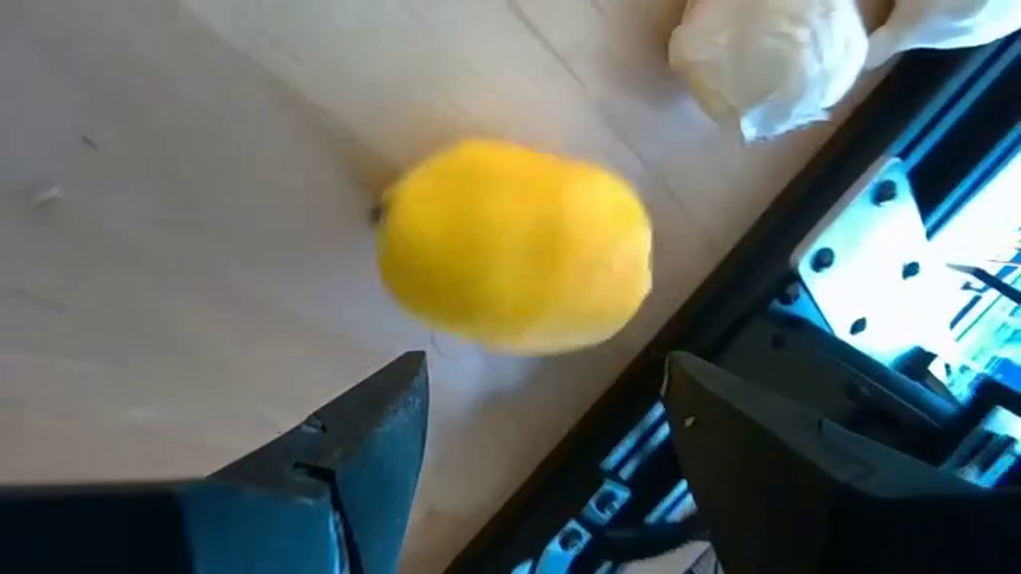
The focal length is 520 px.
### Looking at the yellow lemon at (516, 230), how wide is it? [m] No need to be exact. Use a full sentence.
Side to side, the width of the yellow lemon at (516, 230) is about 0.06 m.

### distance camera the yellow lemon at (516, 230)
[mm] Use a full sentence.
Looking through the camera, the yellow lemon at (516, 230) is about 103 mm away.

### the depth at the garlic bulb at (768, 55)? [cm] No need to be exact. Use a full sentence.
The distance from the camera to the garlic bulb at (768, 55) is 12 cm.

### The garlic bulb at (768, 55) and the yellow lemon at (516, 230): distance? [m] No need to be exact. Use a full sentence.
The Euclidean distance from the garlic bulb at (768, 55) to the yellow lemon at (516, 230) measures 0.08 m.

